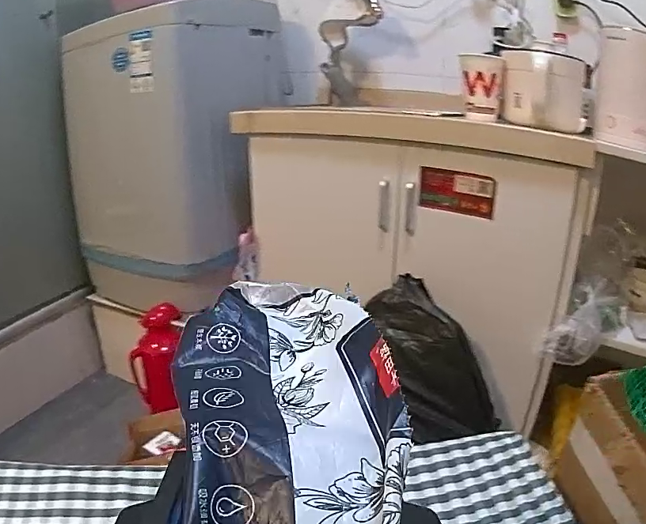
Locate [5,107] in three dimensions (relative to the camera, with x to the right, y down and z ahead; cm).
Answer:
(-81.2, -44.7, 105.2)

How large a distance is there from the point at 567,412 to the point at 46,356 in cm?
144.3

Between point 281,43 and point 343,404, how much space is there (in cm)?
134.4

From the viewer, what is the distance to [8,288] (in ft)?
3.772

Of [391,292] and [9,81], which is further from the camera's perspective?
[9,81]

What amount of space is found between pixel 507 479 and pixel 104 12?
1.579 metres

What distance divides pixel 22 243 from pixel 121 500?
1.067 meters

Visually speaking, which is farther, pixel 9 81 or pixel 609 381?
pixel 9 81

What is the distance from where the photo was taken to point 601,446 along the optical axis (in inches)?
13.92

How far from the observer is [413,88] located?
1.265 meters

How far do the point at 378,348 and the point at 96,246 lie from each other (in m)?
1.304

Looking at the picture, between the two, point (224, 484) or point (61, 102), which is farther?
point (61, 102)

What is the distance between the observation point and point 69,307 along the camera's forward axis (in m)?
1.329

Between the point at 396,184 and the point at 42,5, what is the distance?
3.605ft

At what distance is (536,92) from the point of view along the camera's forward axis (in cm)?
76.5

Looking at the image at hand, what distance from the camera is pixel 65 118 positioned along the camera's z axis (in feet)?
3.873

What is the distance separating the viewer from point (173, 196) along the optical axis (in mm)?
1076

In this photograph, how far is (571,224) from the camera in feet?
2.621

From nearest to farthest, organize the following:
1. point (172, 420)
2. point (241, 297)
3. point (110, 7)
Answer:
point (241, 297)
point (172, 420)
point (110, 7)

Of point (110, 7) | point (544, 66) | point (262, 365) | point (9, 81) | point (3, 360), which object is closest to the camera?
point (262, 365)

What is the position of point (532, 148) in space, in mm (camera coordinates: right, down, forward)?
(360, -205, 776)

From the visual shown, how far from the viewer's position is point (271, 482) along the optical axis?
3.53 inches

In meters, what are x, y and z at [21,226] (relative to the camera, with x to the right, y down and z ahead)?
(-0.818, -0.127, 1.162)
